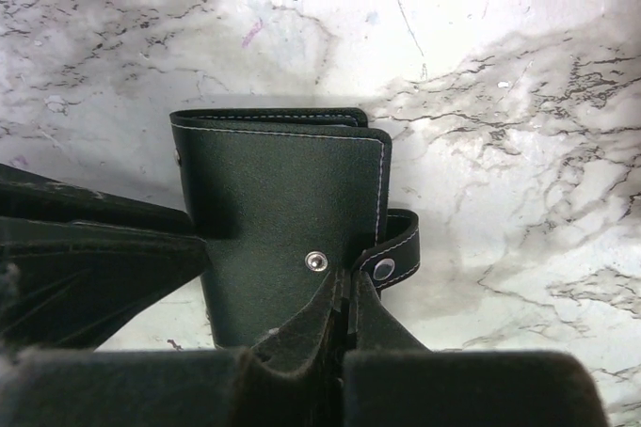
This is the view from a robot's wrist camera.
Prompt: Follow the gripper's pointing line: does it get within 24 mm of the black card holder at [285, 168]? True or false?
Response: False

